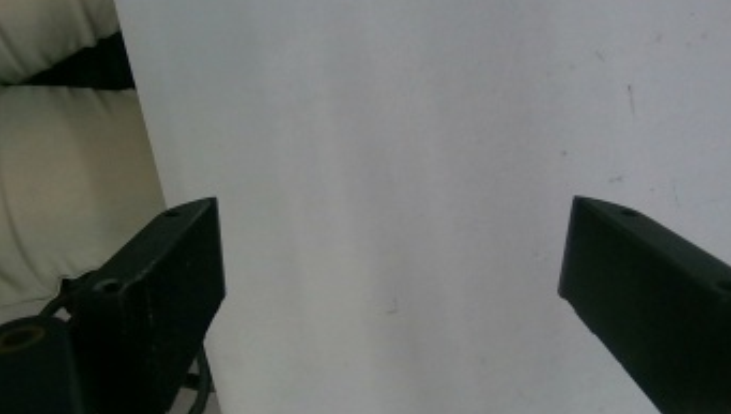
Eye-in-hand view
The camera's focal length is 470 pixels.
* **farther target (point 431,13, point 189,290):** point 431,13
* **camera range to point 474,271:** 23.8 centimeters
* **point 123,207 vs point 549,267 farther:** point 123,207
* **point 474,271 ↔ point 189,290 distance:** 17.7 centimeters
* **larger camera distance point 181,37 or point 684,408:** point 181,37
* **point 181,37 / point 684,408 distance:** 23.3 centimeters
